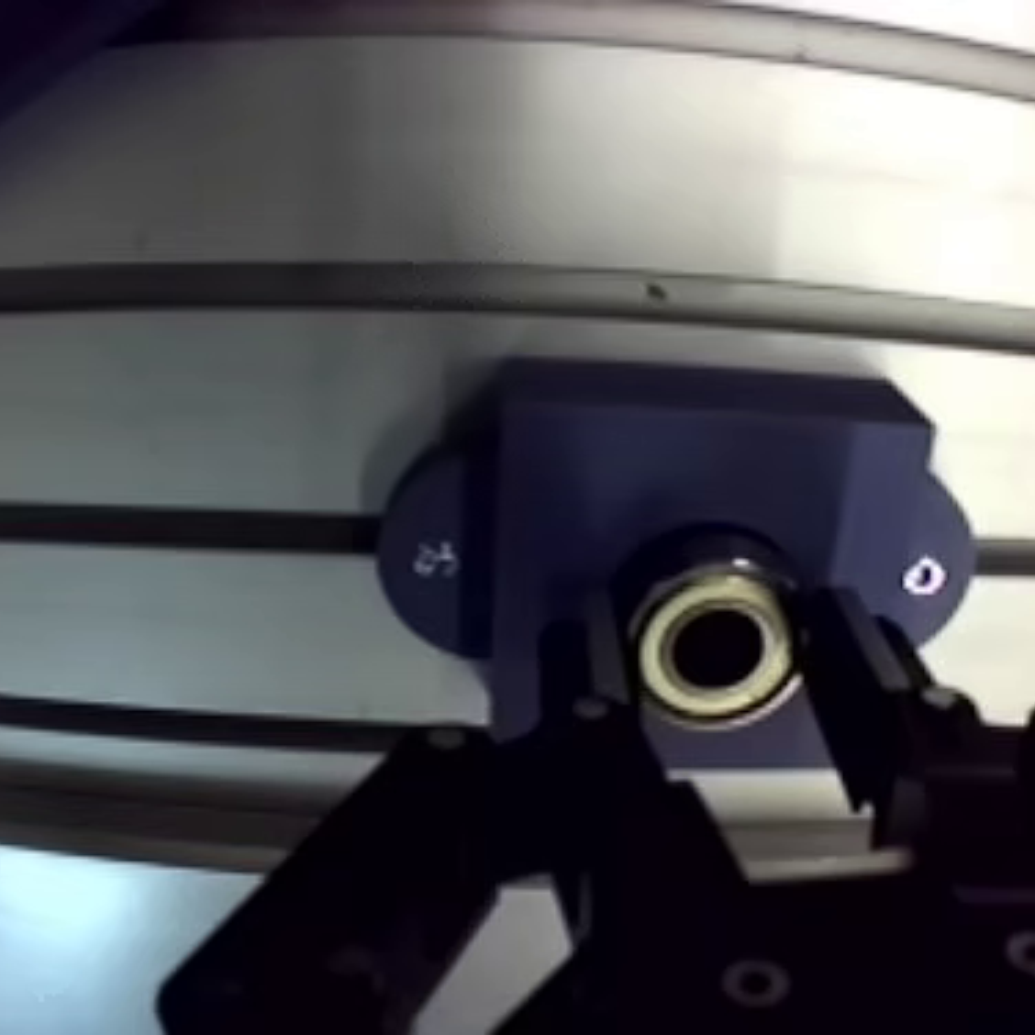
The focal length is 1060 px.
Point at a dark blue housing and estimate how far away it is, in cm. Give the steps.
Position in the image: (684, 491)
Opposite edges: (385, 578), (930, 454)
Apparent size = √((930 - 385)² + (578 - 454)²) = 559 px
Actual size ≈ 10.3 cm
Depth = focal length × actual size / apparent size = 1060 × 10.3 / 559 = 19.5 cm
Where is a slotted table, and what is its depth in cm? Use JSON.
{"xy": [59, 386], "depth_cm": 19.2}
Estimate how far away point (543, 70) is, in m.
0.169
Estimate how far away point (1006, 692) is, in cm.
22.7
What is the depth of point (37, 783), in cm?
23.6
